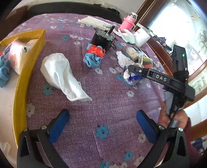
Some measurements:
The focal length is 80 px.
Query: Measure how much further back the black motor @ column 102, row 40 is relative to the white sock @ column 60, row 74. Measure in centimeters. Roughly is fine. Leave out the unit.
Result: 7
Query: how far between the white sock @ column 60, row 74 and the black motor @ column 102, row 40
Measure in centimeters. Roughly is fine. Leave out the unit.
Result: 14
Query: What is the depth value of point column 140, row 48, in centimeters? Roughly is fine. Leave out the unit.
Result: 40
Query: Give the 3D distance separating point column 100, row 112 and point column 67, row 124. Measure in centimeters. Roughly is fine. Leave out the unit.
Result: 6
Query: Next: depth of point column 149, row 117 minus depth of point column 67, row 124. Measure in centimeters. Roughly is fine. Leave out the unit.
Result: 7
Query: does point column 107, row 133 exceed 20 cm in distance from the camera
Answer yes or no.
Result: No
Query: Which sits closer to the camera, point column 100, row 112 or point column 78, row 123, in this frame?
Result: point column 78, row 123
